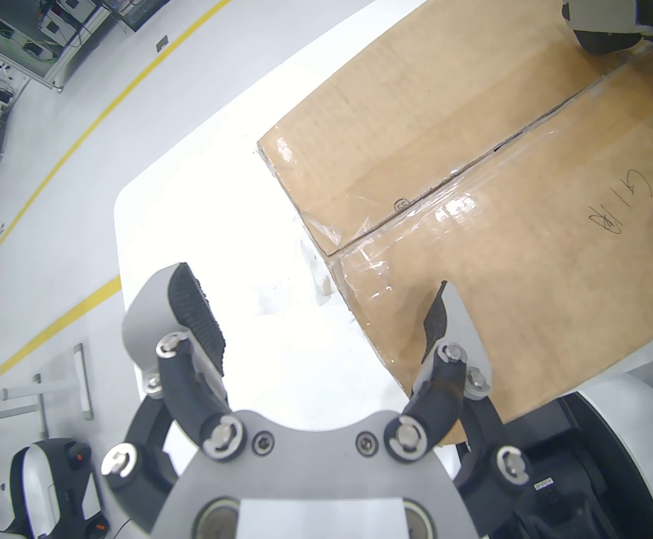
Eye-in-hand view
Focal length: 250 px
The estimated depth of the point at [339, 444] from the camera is 6 centimetres.
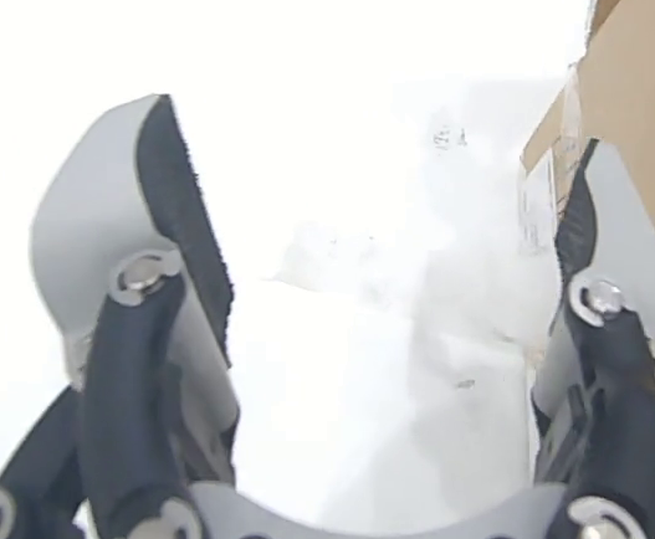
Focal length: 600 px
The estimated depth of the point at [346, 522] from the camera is 40 centimetres.
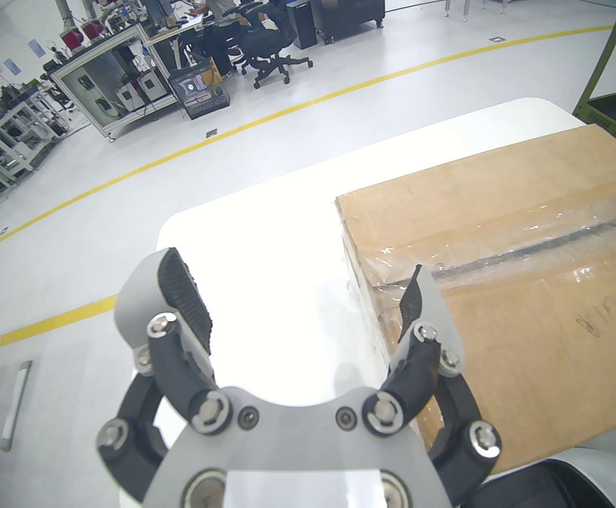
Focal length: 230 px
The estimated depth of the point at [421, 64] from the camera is 196 centimetres.
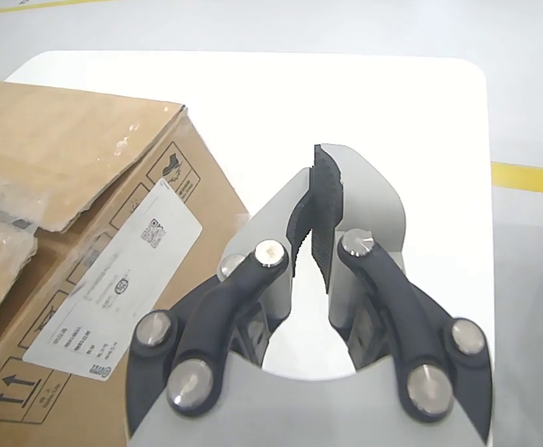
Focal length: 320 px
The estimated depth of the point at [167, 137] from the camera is 23 centimetres.
